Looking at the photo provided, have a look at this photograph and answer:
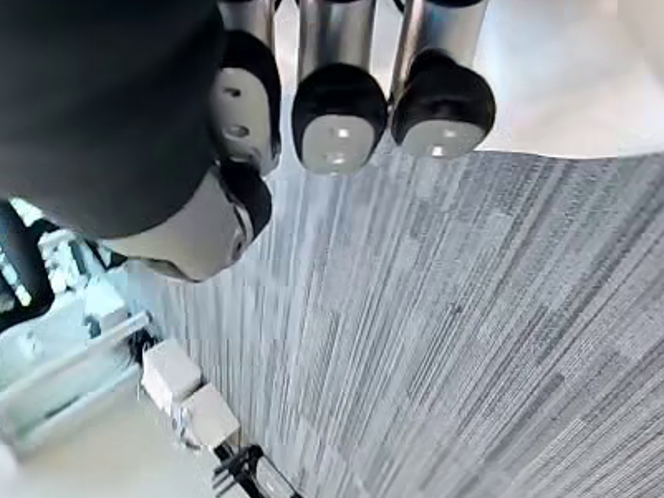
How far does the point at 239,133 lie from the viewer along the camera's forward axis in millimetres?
105

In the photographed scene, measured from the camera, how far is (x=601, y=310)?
0.794 metres

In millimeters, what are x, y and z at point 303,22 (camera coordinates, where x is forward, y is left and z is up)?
(116, 7, 54)

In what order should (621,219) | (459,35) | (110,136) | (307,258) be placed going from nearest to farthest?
(110,136) < (459,35) < (621,219) < (307,258)

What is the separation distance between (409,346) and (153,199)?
1.062 m

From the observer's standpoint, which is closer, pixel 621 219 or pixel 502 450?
pixel 621 219

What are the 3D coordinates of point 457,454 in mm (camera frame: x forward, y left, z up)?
(1145, -271, -447)

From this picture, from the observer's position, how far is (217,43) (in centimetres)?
7.2

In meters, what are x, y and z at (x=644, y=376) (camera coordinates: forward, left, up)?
(0.793, -0.459, -0.187)

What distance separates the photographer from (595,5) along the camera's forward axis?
0.152m

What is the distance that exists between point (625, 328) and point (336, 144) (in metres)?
0.805

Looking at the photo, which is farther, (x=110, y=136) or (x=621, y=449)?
(x=621, y=449)

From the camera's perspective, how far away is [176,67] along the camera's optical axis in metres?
0.064

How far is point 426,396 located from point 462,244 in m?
0.408

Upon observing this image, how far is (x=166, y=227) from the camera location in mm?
87

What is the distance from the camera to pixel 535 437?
3.225 ft

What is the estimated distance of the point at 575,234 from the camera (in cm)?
76.7

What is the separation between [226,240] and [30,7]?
0.061 meters

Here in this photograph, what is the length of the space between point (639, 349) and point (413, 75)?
0.811m

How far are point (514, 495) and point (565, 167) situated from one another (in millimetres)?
709

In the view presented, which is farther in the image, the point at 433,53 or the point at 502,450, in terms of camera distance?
the point at 502,450

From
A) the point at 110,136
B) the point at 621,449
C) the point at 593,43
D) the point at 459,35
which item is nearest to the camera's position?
the point at 110,136

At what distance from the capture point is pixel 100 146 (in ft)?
0.212
